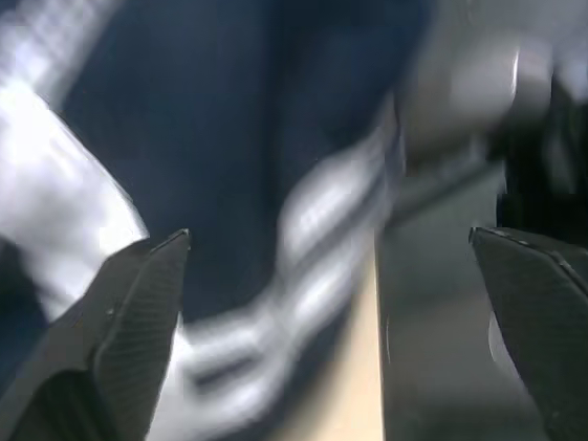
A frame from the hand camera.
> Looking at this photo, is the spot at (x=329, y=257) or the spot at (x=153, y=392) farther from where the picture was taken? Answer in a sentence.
The more distant is the spot at (x=329, y=257).
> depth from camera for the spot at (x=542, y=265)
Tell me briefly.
77 millimetres or so.
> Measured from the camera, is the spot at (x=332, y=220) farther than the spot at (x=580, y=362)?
yes
